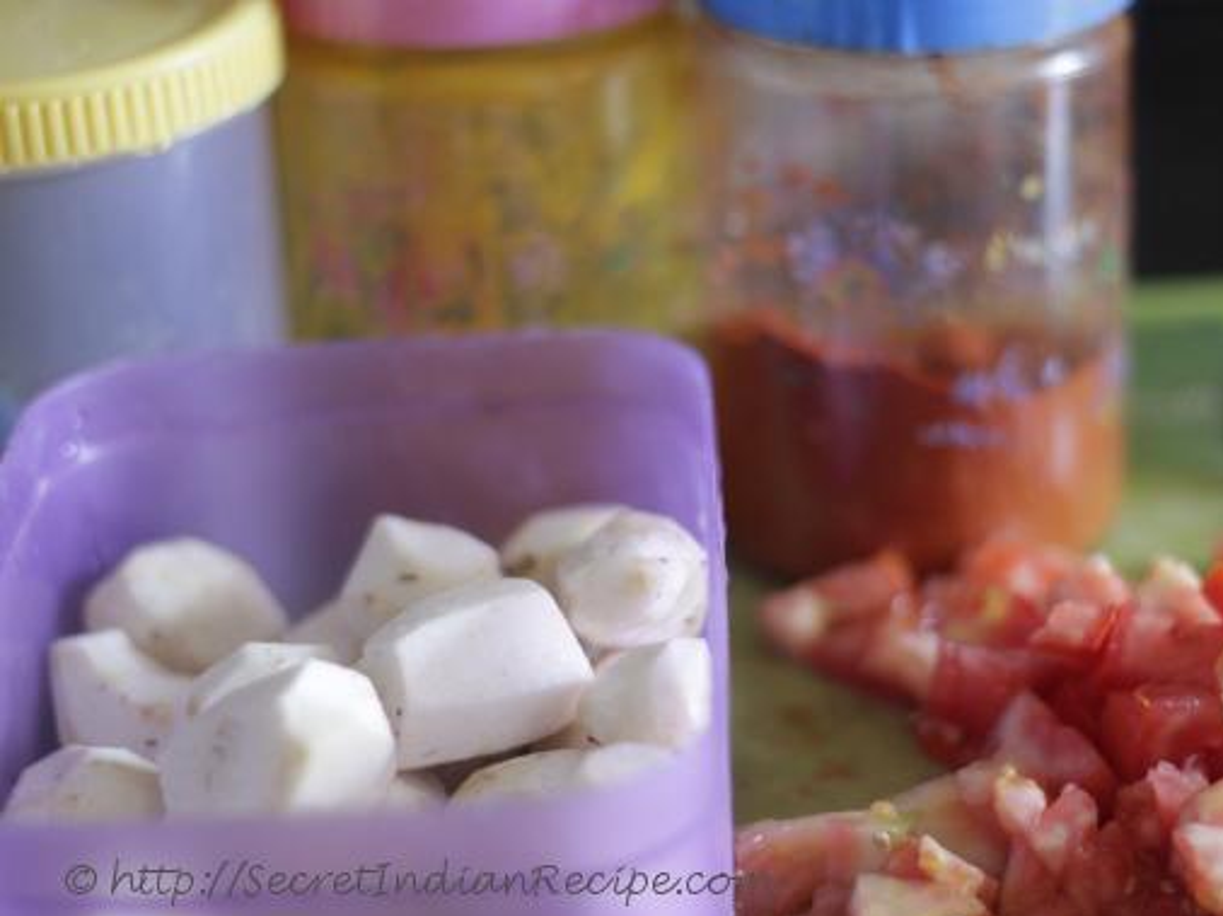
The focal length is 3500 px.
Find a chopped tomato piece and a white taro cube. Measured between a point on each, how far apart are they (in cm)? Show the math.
Chopped tomato piece: at (806, 861), depth ≈ 47.5 cm
White taro cube: at (477, 673), depth ≈ 44.6 cm
Difference across the image ≈ 5.1 cm
Depth difference = 47.5 - 44.6 = 2.9 cm
Total distance = √(difference across the image² + depth difference²) = √(5.1² + 2.9²) = 5.9 cm
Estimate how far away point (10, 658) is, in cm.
46.6
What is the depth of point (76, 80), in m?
0.49
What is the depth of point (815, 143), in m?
0.54
